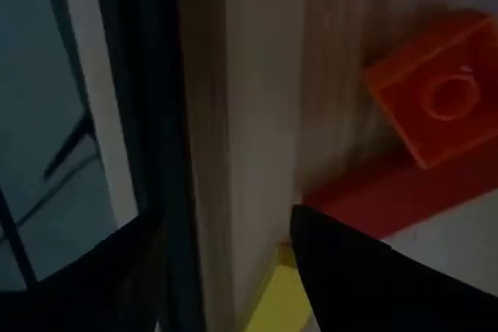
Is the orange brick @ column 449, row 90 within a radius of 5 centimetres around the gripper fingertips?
no
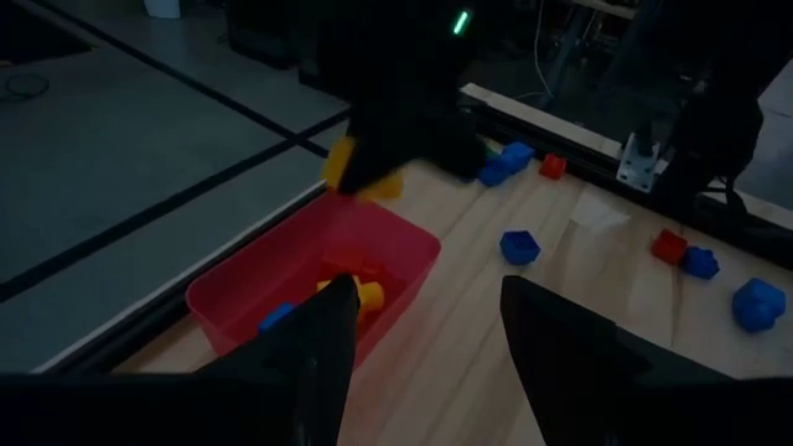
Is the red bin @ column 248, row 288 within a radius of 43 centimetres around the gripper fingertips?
yes
